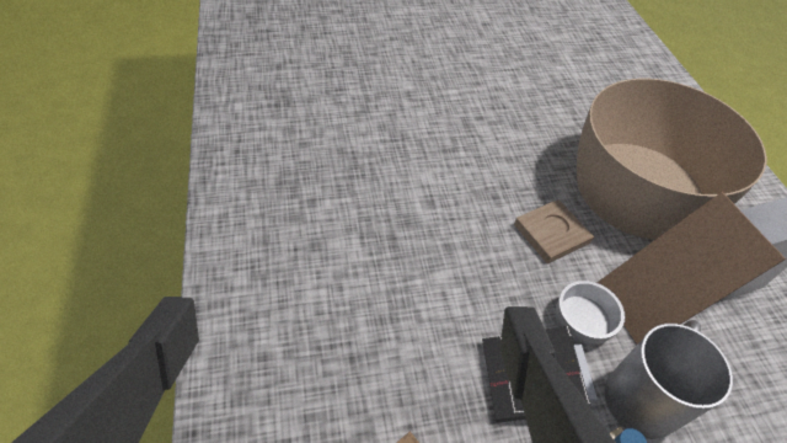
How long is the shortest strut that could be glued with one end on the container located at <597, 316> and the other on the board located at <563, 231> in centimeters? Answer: about 4 centimeters
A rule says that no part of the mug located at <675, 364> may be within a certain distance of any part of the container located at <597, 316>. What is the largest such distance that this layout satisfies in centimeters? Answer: about 2 centimeters
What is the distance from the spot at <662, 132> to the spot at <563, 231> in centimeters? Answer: about 22 centimeters
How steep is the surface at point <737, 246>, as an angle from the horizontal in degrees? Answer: about 54°
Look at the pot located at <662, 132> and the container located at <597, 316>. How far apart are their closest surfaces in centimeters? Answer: about 10 centimeters
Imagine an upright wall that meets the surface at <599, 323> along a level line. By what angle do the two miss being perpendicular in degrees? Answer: about 0°
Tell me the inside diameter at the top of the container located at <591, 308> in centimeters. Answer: about 6 centimeters
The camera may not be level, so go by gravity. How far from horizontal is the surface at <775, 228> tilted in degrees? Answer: about 0°
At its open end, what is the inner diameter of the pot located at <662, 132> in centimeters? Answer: about 19 centimeters
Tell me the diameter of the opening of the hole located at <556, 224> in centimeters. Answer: about 3 centimeters
